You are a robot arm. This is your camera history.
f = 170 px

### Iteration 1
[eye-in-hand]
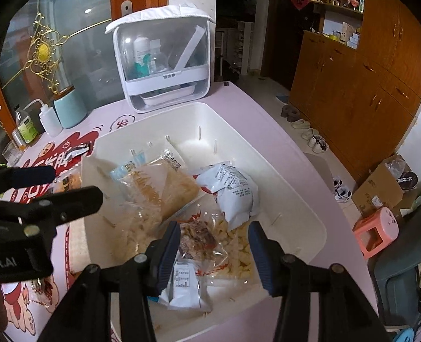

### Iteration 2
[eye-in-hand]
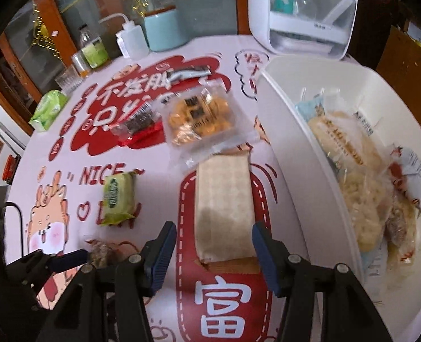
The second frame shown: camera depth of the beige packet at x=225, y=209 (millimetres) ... 161
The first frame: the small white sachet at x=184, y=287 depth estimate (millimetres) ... 174
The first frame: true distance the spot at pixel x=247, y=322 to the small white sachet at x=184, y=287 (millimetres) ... 100
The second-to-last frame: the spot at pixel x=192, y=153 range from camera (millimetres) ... 348
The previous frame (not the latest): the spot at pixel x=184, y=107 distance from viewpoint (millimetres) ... 311
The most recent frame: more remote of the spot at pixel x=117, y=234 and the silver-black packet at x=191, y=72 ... silver-black packet at x=191, y=72
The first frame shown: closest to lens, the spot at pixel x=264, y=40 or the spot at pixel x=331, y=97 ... spot at pixel x=331, y=97
